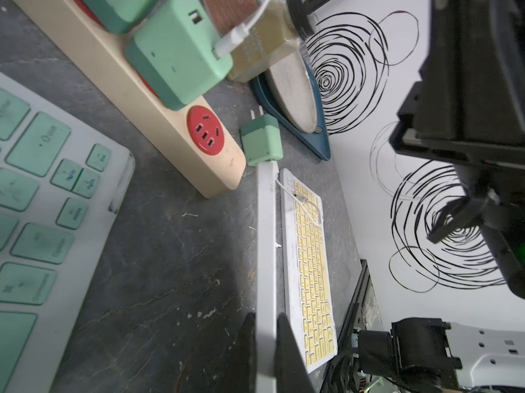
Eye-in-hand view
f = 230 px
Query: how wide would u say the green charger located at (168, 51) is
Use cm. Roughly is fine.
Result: It's about 5 cm across.
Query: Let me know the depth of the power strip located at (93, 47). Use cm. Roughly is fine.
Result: It's 13 cm away.
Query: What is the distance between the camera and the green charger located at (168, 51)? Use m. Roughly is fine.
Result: About 0.12 m.
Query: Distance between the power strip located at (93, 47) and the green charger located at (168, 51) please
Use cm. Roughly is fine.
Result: I get 4 cm.
